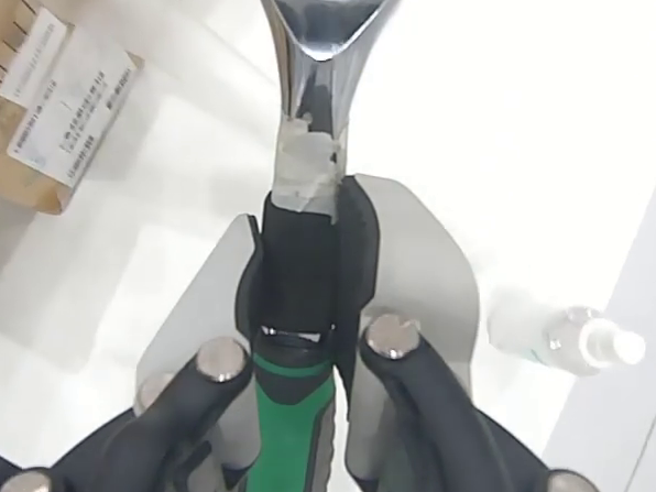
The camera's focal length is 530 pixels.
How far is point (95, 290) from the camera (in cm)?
37.9
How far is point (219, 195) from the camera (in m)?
0.389
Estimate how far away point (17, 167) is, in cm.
30.4
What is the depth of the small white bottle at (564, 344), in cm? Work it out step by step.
Real size: about 3.5 cm
Opposite edges: (557, 366), (576, 308)
Apparent size = sqrt((576 - 557)^2 + (366 - 308)^2) = 61 px
Distance = focal length * real size / apparent size = 530 * 3.5 / 61 = 30.4 cm
